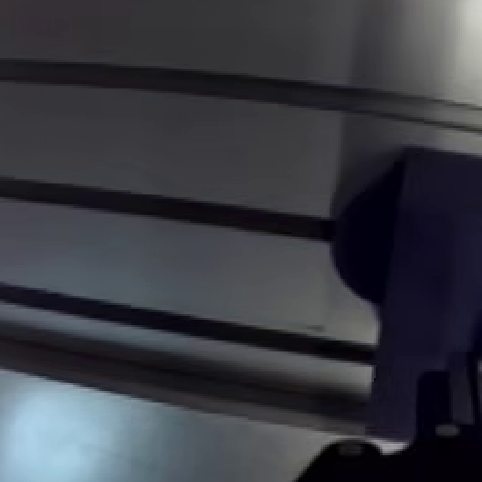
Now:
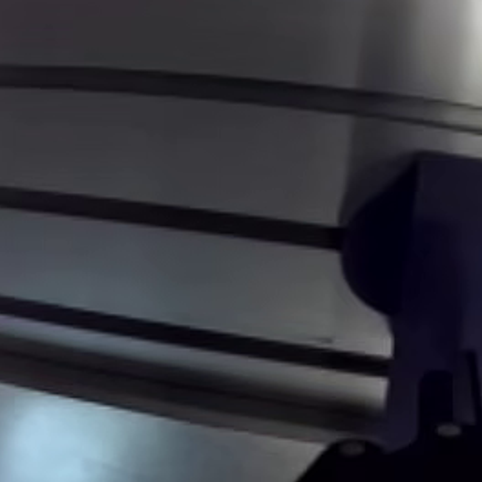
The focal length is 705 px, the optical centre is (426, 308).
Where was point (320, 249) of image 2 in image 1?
[312, 240]
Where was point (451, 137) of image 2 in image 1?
[439, 134]
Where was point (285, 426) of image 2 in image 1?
[277, 413]
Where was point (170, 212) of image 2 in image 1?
[167, 204]
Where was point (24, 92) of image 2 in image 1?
[27, 86]
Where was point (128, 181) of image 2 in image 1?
[127, 174]
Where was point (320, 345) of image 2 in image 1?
[311, 334]
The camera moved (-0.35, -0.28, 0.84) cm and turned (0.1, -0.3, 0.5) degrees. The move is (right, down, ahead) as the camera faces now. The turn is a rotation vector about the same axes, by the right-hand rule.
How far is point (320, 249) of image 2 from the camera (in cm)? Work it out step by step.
In image 1: (312, 240)
Lens distortion: small
Without the rotation = (312, 240) rotated by (-0.1, 0.3, -0.5) degrees = (315, 242)
Disparity in y = 242 - 249 = -7 px, too small to triangulate
Estimated depth ~ 25.2 cm
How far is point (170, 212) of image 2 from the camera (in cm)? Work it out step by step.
In image 1: (167, 204)
Lens distortion: too large to triangulate
Estimated depth ~ 25.1 cm
